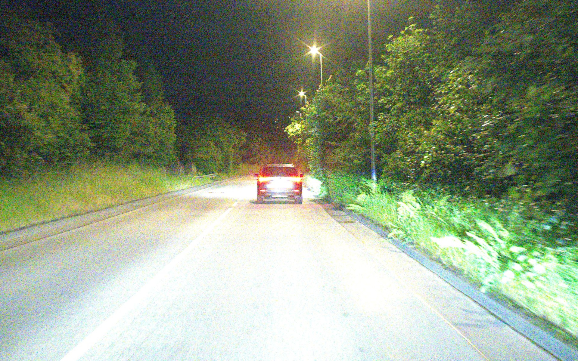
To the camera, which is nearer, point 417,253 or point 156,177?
point 417,253

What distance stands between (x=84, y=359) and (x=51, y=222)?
54.5ft

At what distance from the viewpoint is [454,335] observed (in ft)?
31.2

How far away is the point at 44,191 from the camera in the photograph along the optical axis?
26.4 meters

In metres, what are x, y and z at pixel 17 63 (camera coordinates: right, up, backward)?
(-7.54, 3.16, -28.81)

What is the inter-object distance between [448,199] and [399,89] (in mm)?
10813

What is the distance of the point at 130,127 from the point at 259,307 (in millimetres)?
29717

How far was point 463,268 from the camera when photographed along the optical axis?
13.4 metres

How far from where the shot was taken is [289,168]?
3958 centimetres

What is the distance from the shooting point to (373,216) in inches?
1040

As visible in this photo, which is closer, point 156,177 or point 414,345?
point 414,345

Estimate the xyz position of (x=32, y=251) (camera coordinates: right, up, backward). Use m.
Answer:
(-4.43, -1.29, -17.93)

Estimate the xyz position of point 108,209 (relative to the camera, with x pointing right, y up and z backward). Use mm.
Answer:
(-5527, -1002, -31946)

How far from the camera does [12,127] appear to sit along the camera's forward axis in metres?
24.5

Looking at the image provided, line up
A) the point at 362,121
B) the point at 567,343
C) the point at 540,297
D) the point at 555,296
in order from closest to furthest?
1. the point at 567,343
2. the point at 555,296
3. the point at 540,297
4. the point at 362,121

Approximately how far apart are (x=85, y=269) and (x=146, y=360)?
7.16 metres

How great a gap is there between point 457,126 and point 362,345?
486 inches

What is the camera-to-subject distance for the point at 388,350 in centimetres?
864

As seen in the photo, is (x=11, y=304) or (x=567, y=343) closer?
(x=567, y=343)

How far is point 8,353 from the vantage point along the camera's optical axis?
8.22 m

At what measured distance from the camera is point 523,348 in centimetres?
872

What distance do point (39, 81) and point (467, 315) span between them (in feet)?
66.7

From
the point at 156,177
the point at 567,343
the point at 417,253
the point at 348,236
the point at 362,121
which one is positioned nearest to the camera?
the point at 567,343
